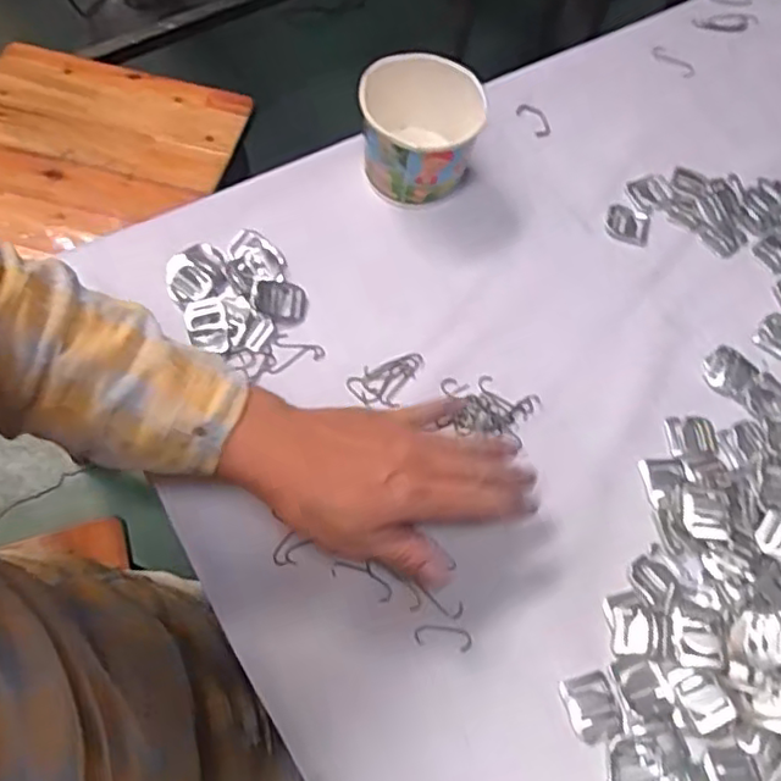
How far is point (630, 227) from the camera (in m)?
0.572
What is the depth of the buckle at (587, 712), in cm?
41.9
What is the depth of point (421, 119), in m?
0.507
